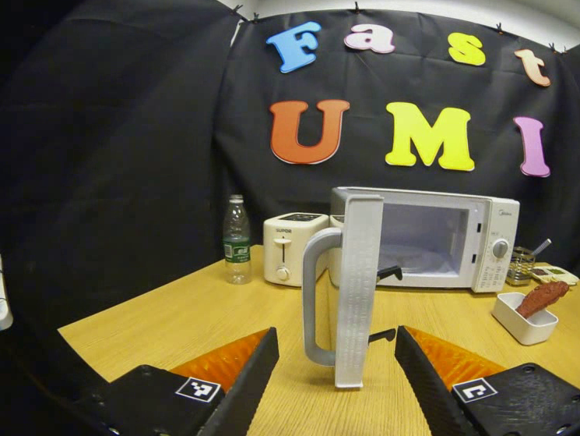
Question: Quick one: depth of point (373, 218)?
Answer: 6.5 inches

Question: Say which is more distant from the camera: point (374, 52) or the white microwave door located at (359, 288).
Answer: point (374, 52)

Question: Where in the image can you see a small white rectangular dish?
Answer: (525, 323)

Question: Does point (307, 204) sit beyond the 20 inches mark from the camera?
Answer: yes

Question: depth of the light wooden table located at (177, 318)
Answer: 14.3 inches

